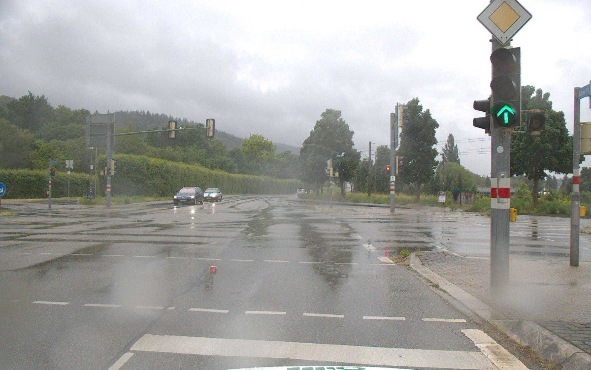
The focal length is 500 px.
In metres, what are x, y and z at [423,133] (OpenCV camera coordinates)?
(11.02, -4.10, 44.39)

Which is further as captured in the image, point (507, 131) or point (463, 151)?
point (507, 131)

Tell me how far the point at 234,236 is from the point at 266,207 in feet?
70.6

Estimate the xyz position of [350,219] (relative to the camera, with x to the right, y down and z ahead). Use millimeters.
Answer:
(2325, 1631, 22890)

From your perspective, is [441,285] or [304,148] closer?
[441,285]

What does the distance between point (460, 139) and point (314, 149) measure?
45.3 m

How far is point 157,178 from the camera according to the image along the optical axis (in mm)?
51945

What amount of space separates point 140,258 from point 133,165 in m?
40.7

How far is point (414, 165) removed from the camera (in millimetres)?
45484

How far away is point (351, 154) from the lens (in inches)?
2116

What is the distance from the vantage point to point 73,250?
11569 millimetres

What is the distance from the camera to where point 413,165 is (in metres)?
45.6

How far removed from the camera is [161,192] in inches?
2070

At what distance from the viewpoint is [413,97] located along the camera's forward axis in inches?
1781

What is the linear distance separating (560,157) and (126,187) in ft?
126

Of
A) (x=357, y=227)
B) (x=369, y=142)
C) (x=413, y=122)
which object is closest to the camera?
(x=357, y=227)

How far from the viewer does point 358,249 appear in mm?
11904

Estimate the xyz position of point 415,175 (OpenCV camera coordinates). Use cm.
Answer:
(1057, -54, 4576)

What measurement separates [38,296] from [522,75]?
24.4ft

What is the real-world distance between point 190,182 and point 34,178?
19.5 m

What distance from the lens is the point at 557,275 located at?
8.65m

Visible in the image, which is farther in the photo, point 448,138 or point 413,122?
point 413,122

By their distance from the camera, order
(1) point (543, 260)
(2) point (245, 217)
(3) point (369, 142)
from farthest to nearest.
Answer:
(3) point (369, 142) → (2) point (245, 217) → (1) point (543, 260)
